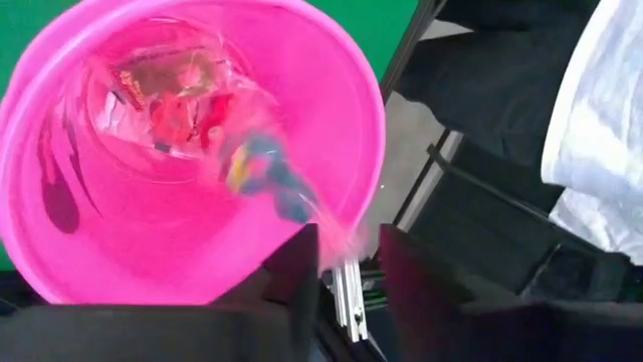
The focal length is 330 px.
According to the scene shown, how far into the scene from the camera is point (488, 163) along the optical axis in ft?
5.816

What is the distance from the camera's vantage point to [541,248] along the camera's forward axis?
5.128 feet

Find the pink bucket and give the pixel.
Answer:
(121,231)

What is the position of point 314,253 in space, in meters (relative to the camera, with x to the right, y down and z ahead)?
(-0.002, 0.018, 0.084)

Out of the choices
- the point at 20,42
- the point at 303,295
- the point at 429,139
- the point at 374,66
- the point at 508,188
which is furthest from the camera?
the point at 429,139

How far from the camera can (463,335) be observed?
0.056 meters

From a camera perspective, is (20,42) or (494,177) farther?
(494,177)

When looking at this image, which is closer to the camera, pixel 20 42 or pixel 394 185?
pixel 20 42

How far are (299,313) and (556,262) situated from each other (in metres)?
1.754

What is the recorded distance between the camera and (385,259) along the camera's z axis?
0.324 feet

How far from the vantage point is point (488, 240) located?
5.711 ft

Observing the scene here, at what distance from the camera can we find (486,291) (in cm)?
6.3

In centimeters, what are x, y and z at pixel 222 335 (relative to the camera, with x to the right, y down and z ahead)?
(-1.1, 1.7, 3.5)

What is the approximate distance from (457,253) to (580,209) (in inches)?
26.48

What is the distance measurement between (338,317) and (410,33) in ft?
0.871

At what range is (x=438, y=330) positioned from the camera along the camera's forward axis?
0.065 m

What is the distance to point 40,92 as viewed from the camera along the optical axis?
0.084m

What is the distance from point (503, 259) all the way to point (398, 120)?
90.2 cm
